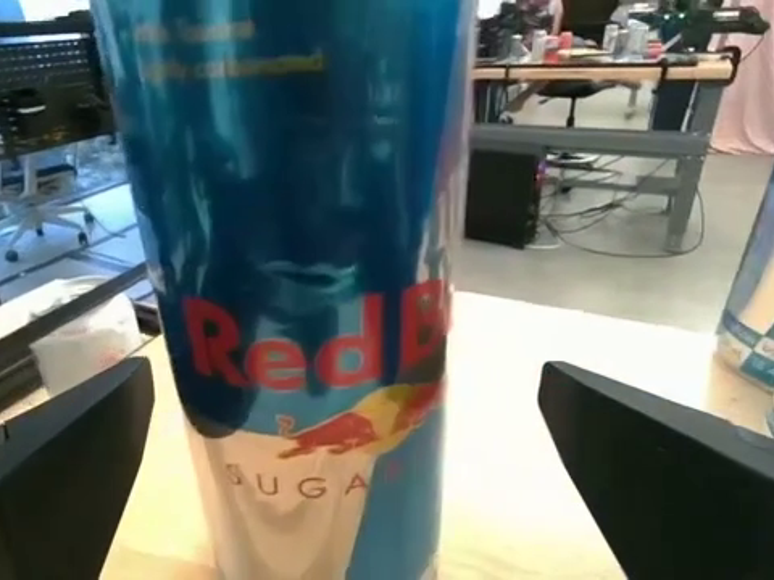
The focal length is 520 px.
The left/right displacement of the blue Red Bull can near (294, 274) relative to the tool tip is 1.3 cm left.
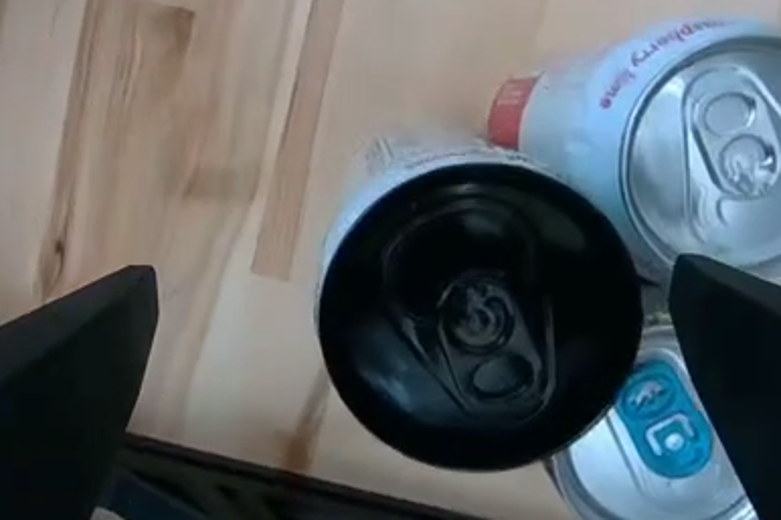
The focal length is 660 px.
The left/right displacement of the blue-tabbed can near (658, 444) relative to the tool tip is 5.6 cm right.
